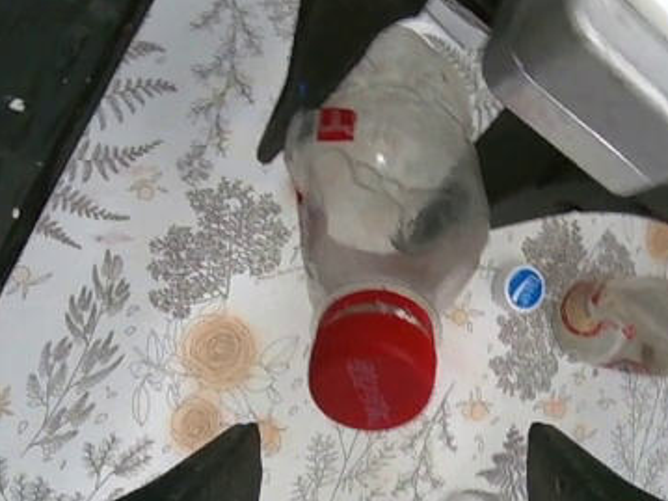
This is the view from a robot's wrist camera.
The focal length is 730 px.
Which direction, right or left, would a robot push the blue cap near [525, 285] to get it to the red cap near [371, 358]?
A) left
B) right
A
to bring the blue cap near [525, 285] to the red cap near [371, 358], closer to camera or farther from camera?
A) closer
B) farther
A
